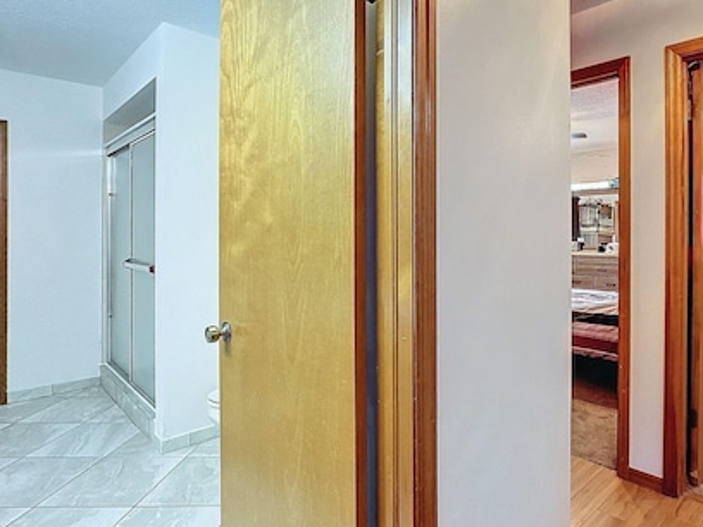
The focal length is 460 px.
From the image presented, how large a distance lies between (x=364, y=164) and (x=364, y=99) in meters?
0.15

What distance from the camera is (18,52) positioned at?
3251mm

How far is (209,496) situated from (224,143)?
169 cm

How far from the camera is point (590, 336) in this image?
11.1 ft

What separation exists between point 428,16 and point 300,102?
396 mm

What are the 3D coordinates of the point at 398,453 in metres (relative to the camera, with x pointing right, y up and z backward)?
(0.12, -0.43, -1.07)

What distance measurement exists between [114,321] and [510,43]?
12.0 ft

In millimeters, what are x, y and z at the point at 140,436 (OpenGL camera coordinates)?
(-1221, -1026, -3104)

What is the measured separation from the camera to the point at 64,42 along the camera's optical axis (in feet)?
9.92

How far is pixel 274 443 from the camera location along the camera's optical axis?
1.39m

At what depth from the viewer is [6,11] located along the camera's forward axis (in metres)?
2.63

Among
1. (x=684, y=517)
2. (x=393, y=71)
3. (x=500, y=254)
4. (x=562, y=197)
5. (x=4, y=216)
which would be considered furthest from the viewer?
(x=4, y=216)

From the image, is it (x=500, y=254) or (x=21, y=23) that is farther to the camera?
(x=21, y=23)

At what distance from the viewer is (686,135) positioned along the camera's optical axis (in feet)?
6.07

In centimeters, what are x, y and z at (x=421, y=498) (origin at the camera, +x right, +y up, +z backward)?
(17, -52, -105)

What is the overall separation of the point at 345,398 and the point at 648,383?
171cm

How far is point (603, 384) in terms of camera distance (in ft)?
11.5

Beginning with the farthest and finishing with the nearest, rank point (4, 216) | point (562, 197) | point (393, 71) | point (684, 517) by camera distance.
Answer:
point (4, 216) → point (684, 517) → point (562, 197) → point (393, 71)

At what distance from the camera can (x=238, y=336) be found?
60.0 inches

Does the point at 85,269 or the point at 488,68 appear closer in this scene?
the point at 488,68

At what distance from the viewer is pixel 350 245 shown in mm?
1076

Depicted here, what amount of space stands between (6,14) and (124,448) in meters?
2.44

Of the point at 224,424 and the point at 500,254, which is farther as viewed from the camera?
the point at 224,424
